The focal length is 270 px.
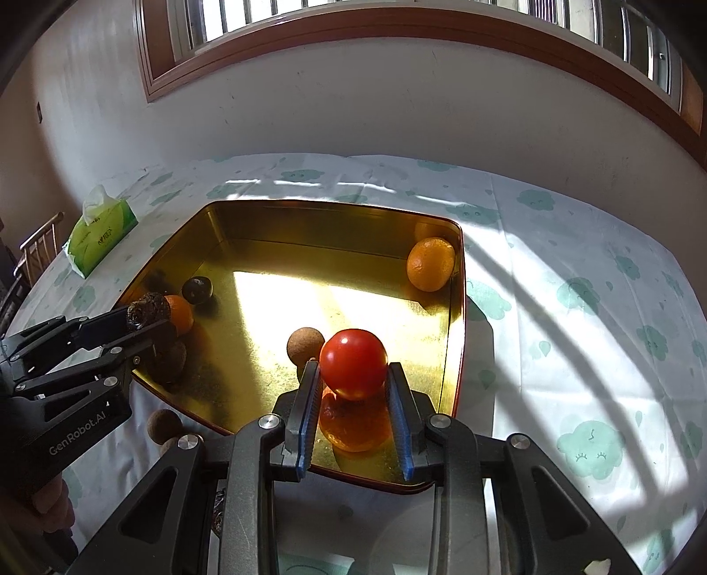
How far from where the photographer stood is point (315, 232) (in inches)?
9.16

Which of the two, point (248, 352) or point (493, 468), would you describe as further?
point (248, 352)

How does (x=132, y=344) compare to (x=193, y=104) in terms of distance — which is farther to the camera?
(x=193, y=104)

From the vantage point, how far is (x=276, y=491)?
11.9 cm

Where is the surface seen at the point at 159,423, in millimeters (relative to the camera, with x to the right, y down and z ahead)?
(-117, 75, 124)

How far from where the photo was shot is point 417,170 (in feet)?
1.145

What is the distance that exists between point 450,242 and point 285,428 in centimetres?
17.0

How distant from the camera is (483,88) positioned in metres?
0.328

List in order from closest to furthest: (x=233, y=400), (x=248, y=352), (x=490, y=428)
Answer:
(x=490, y=428) < (x=233, y=400) < (x=248, y=352)

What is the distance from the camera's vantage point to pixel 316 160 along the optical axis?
39.0 centimetres

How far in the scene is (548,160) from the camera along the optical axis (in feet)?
1.211

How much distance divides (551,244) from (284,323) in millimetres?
288

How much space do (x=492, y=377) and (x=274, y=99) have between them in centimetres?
63.9

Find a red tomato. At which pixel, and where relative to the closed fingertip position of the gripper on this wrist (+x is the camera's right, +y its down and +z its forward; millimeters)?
[353,369], offset (0, -10, -25)

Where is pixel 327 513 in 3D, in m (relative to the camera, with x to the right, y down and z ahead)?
(-0.013, 0.112, 0.111)

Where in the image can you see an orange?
(430,265)

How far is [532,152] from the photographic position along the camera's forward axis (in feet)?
1.230

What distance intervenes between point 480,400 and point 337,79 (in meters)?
0.565

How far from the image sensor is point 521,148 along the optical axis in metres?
0.380
